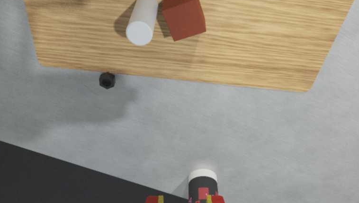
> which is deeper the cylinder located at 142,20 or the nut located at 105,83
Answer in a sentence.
Between the cylinder located at 142,20 and the nut located at 105,83, the object deeper in the scene is the nut.
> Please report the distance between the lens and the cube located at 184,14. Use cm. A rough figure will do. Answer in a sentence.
Seen from the camera, the cube located at 184,14 lies at a depth of 30 centimeters.
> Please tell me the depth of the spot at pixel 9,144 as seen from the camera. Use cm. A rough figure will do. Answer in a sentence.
Measured from the camera, the spot at pixel 9,144 is 188 centimeters away.
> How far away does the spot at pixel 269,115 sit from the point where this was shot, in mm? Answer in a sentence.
The spot at pixel 269,115 sits 432 millimeters from the camera.
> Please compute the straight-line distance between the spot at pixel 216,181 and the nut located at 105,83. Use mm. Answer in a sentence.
A straight line from the spot at pixel 216,181 to the nut located at 105,83 would be 280 millimeters long.
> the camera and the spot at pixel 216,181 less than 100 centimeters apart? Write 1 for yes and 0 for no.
1
